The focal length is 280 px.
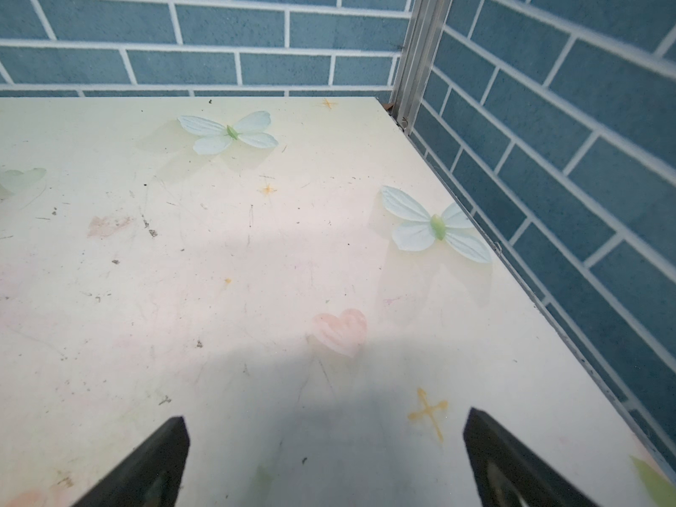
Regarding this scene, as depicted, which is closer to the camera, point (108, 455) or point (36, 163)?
point (108, 455)

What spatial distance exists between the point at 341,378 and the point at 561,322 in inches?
9.16

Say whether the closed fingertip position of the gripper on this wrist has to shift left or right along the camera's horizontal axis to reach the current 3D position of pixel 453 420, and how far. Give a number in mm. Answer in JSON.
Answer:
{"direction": "right", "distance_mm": 72}

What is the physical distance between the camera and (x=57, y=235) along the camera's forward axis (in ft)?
0.652

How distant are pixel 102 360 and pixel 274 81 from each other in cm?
36.9

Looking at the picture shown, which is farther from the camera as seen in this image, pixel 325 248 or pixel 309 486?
pixel 325 248

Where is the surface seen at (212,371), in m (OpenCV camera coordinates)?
(-0.073, 0.064, 0.159)

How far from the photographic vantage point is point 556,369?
199 millimetres

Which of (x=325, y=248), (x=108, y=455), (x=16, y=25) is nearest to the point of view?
(x=108, y=455)

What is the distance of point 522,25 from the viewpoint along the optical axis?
28.2 centimetres

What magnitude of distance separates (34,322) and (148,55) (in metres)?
0.309

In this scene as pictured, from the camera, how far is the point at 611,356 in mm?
242

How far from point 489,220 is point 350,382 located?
0.268 m

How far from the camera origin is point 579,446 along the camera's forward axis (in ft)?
0.558

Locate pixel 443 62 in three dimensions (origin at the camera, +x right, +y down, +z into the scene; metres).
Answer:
(0.134, -0.229, 0.385)

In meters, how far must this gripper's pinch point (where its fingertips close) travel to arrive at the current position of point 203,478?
0.083

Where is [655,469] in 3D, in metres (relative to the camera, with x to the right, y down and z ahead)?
(0.178, 0.114, 0.170)

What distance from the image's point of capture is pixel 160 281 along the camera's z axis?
0.623 feet

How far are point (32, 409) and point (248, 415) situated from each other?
0.109 meters

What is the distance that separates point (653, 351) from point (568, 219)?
10.6cm

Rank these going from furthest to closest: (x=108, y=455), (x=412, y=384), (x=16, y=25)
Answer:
(x=16, y=25) > (x=412, y=384) > (x=108, y=455)

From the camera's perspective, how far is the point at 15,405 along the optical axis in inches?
5.17

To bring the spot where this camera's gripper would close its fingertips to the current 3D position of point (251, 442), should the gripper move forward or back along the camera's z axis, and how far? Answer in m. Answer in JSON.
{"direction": "forward", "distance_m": 0.048}

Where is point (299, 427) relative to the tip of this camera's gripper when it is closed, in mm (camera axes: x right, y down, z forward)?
(-15, 34, 56)

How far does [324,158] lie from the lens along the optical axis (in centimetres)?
31.9

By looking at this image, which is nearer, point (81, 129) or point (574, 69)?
point (574, 69)

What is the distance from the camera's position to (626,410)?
0.236m
